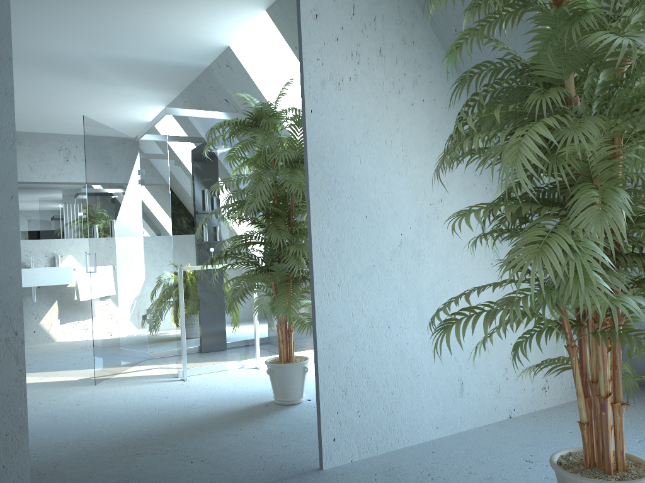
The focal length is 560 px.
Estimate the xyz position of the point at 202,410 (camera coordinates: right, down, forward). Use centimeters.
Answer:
(-46, 65, 215)

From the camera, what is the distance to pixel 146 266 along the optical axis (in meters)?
2.06

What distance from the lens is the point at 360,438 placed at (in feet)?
8.13

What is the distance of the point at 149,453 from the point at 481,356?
1672 mm

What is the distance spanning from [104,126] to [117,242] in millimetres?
421

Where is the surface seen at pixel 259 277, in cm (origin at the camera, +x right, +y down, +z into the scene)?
(-26, 15, 228)

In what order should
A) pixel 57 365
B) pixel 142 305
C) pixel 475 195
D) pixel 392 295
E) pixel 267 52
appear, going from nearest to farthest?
pixel 57 365 → pixel 142 305 → pixel 267 52 → pixel 392 295 → pixel 475 195

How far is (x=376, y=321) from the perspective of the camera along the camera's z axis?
2544 mm

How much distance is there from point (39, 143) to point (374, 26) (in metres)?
1.54

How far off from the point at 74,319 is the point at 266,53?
1.30m

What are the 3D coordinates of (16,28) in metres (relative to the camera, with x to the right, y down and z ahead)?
(-1.03, -0.72, 1.88)

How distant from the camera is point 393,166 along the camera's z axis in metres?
2.63

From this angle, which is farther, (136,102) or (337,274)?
(337,274)

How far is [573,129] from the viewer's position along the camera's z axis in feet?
4.59

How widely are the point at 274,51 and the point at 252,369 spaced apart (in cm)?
133

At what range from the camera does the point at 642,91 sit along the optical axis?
1500mm

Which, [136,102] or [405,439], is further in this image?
[405,439]

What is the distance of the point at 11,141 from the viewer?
1845mm

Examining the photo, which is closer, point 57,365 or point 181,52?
point 57,365

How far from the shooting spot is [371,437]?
251 cm

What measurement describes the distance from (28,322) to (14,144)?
60 cm

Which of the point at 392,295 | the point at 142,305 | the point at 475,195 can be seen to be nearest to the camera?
the point at 142,305

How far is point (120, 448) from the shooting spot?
6.54 ft
